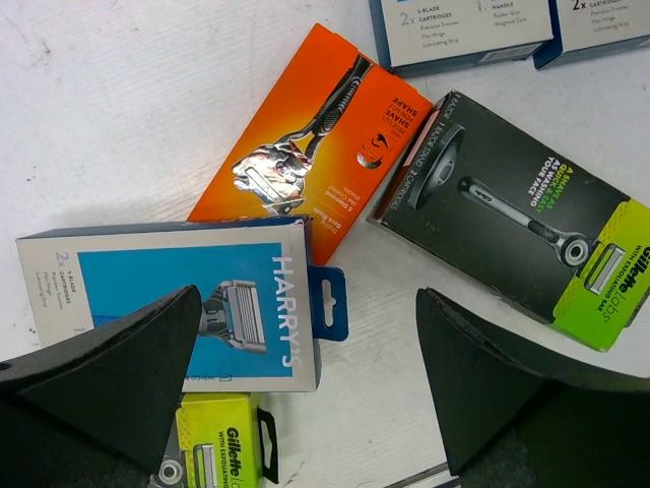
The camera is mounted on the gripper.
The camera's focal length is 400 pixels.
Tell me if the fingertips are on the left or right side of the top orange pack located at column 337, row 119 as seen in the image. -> left
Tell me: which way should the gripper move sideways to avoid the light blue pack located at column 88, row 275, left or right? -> right
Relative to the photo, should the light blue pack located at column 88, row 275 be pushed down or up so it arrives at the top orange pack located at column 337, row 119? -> up
